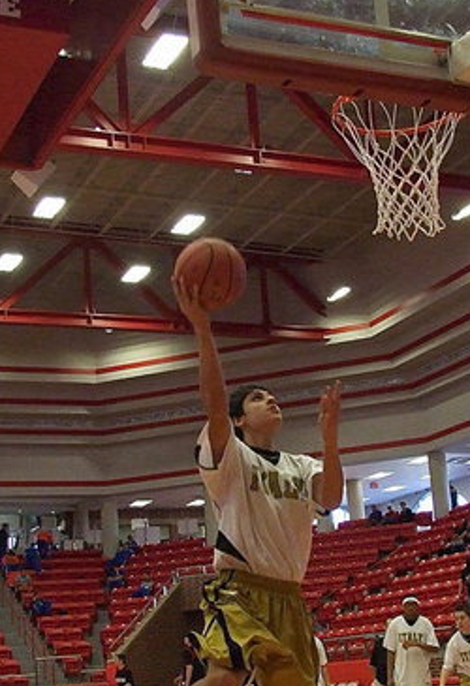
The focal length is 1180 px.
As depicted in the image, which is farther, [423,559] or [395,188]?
[423,559]

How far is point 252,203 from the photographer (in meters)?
23.9

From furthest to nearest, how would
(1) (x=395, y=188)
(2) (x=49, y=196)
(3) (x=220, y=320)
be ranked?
1. (3) (x=220, y=320)
2. (2) (x=49, y=196)
3. (1) (x=395, y=188)

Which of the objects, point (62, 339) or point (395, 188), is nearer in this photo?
point (395, 188)

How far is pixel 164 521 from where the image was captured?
1396 inches

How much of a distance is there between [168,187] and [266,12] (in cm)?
1596

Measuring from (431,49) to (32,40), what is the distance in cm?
439

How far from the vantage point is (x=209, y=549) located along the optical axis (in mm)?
28749

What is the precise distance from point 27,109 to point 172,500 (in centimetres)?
2237

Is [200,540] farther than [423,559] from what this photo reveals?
Yes

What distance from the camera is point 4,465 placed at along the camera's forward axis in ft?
100

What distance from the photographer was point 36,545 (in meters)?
30.5

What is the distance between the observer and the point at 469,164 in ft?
73.6

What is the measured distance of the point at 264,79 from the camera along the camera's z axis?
7099mm

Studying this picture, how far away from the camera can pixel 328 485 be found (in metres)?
4.09

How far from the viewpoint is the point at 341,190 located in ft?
77.7

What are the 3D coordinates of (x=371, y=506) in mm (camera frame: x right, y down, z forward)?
(4686, 5630, 40206)

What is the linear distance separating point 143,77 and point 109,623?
1399 centimetres

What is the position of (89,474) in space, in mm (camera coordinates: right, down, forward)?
(-3828, 3476, 31125)

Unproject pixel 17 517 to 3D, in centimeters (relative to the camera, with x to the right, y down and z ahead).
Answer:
(-628, 508, 3426)

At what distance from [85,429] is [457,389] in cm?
1011

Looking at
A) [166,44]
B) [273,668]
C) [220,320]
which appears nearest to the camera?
[273,668]

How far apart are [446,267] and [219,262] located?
21.6 m
